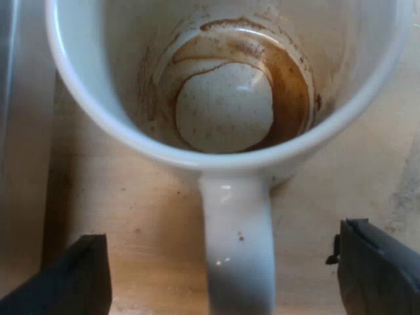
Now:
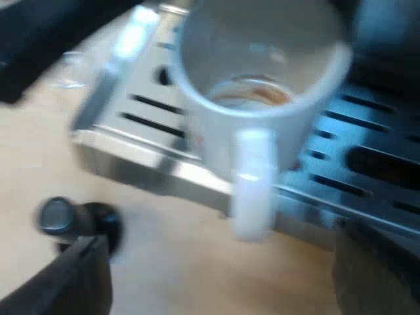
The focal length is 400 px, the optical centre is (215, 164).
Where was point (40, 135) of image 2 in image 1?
out of view
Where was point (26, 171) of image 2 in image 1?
out of view
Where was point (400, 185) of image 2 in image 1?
out of view
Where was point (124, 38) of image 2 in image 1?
out of view
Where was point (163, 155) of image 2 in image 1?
out of view
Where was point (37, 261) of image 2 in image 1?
out of view
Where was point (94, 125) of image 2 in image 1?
out of view
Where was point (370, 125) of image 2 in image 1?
out of view
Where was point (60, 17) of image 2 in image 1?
out of view
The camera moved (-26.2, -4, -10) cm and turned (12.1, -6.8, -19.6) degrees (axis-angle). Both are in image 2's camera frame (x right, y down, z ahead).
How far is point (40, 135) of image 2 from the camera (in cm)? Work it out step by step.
Same point in image 1: out of view, so can't triangulate
Depth ≈ 34.4 cm
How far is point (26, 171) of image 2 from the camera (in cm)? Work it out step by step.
Same point in image 1: out of view, so can't triangulate
Depth ≈ 33.2 cm
